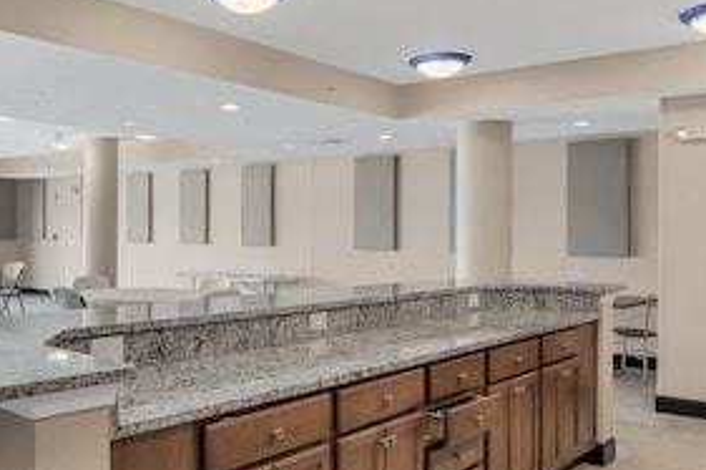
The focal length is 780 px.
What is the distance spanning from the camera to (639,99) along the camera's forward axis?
605 centimetres

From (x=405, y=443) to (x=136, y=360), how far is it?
1.03m

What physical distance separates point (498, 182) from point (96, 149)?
4.97 metres

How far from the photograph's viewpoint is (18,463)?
1560mm

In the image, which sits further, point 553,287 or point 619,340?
point 619,340

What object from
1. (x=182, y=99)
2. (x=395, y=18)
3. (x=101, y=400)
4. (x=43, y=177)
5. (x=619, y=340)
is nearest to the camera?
(x=101, y=400)

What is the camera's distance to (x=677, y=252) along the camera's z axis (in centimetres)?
609

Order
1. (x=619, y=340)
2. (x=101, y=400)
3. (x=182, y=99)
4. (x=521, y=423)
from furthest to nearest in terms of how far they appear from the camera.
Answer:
(x=619, y=340), (x=182, y=99), (x=521, y=423), (x=101, y=400)

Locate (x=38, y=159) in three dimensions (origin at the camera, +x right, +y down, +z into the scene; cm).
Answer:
(-548, -131, 1298)

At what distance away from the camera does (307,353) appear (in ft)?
9.67

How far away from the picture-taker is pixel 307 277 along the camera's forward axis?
1058 centimetres

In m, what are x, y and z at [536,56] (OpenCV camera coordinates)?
(1.27, -1.26, 5.94)

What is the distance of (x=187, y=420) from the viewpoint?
1936 mm

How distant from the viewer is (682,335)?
6081 millimetres

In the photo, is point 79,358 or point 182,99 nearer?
point 79,358

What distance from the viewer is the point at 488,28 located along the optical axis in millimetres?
5144

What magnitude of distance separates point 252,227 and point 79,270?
4871 mm

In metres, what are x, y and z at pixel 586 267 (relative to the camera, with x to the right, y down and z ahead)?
(2.39, 0.37, 8.66)

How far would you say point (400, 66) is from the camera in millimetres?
6202

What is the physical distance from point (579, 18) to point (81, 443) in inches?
167

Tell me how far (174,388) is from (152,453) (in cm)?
39

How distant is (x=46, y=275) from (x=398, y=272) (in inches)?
310

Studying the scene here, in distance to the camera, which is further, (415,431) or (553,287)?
(553,287)
